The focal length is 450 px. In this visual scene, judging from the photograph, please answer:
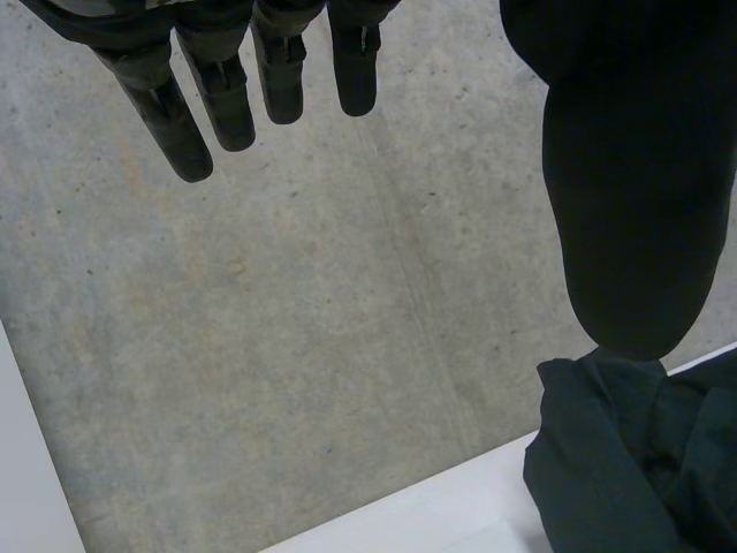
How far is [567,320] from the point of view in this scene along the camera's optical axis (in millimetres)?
764

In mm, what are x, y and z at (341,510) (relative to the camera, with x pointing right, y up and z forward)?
(-43, -352, 687)

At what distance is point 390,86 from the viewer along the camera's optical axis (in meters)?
0.72

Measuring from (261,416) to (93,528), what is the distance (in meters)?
0.27

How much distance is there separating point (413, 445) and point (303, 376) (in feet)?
0.68

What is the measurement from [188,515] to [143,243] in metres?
0.40

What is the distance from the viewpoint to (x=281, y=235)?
681mm

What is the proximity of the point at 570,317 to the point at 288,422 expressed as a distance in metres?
0.50

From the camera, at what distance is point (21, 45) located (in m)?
0.62

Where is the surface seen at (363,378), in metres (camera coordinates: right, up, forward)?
(-0.010, -0.152, 0.700)

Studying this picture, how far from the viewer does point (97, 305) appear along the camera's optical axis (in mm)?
633

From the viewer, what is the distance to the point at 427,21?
0.73m

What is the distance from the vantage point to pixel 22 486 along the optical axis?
54.8 cm

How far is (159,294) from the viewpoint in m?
0.65

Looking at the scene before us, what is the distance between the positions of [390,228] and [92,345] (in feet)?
1.52

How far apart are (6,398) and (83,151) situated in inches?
13.57

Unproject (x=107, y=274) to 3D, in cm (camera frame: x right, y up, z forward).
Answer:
(-37.1, 0.8, 63.6)

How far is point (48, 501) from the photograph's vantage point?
1.907 feet
